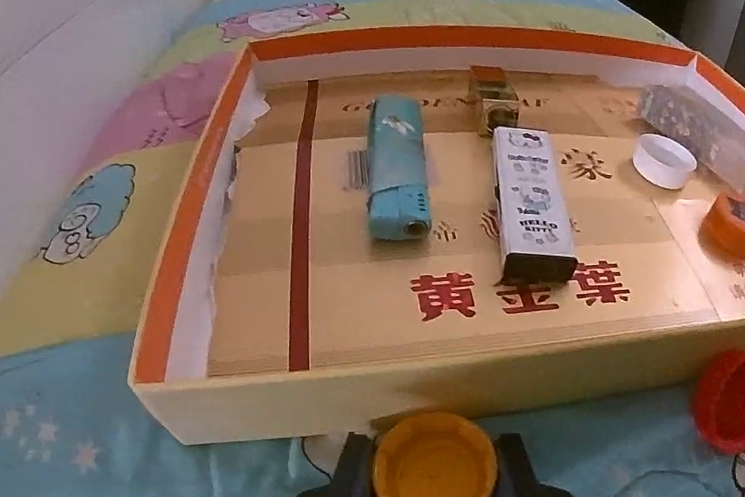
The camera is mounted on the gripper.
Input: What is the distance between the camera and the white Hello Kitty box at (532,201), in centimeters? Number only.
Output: 17.0
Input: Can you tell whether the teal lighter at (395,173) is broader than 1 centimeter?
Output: Yep.
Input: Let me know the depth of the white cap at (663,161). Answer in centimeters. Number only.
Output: 19.8
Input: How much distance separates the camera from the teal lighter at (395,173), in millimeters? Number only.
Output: 173
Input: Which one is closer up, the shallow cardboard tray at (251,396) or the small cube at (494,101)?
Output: shallow cardboard tray
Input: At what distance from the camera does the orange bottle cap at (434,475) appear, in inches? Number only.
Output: 4.6
